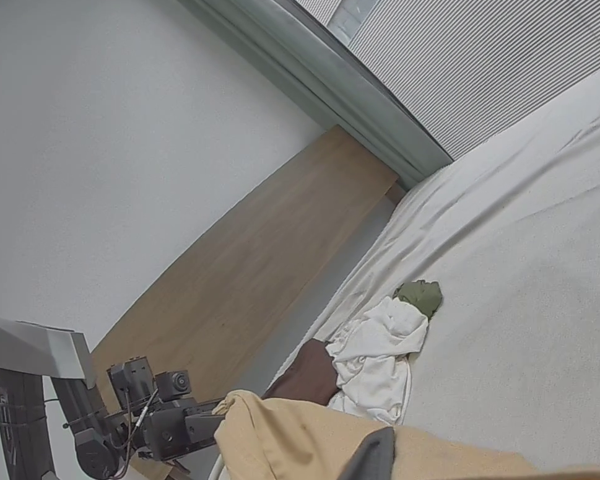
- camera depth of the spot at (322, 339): 0.852 metres
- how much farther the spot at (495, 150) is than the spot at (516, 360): 0.576 metres
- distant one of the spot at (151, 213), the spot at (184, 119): the spot at (184, 119)
